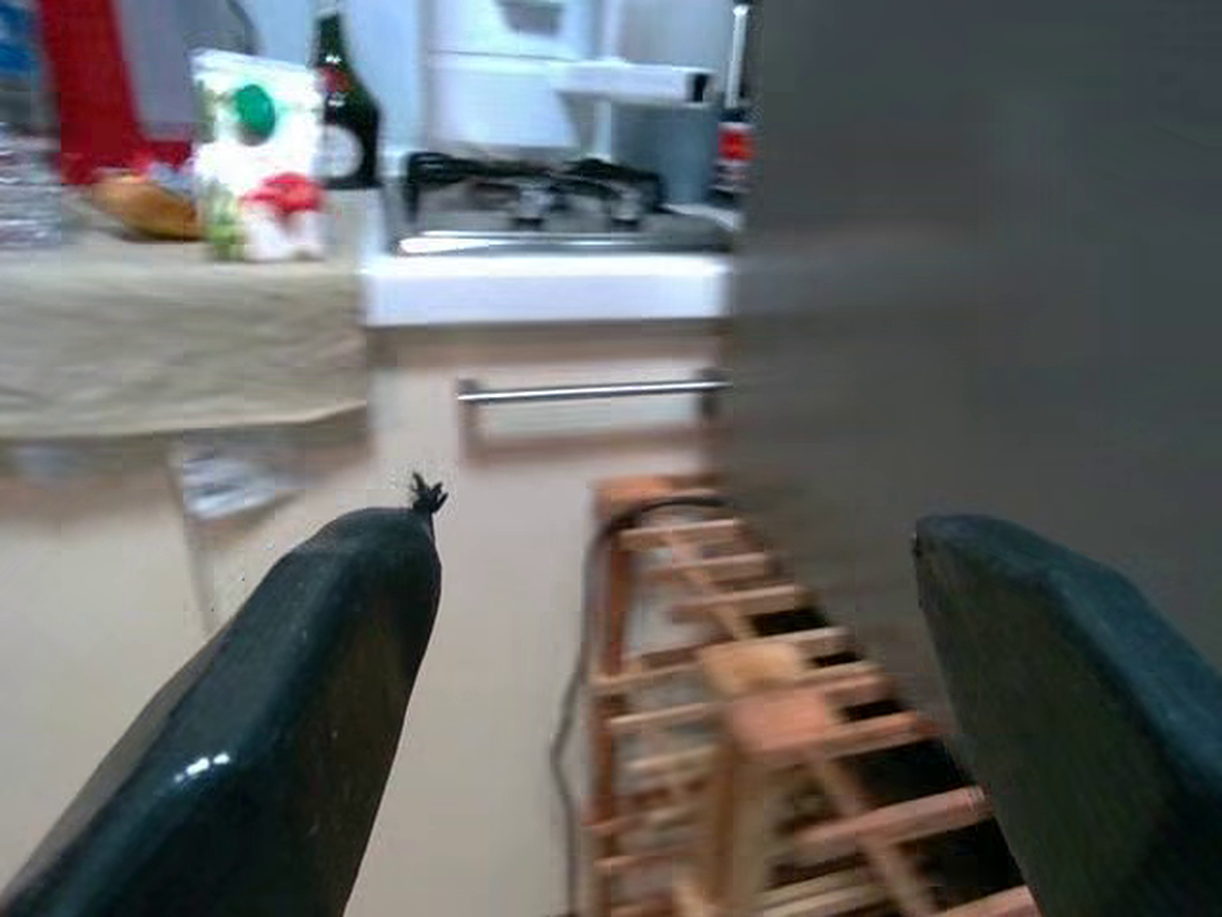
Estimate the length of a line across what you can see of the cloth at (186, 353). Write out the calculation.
Real size ≈ 11.9 cm
Opposite edges: (179, 246), (192, 428)
Size in the image = √((192 - 179)² + (428 - 246)²) = 182 px
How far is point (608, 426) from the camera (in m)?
0.586
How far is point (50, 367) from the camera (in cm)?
44.9
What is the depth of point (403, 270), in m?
0.499
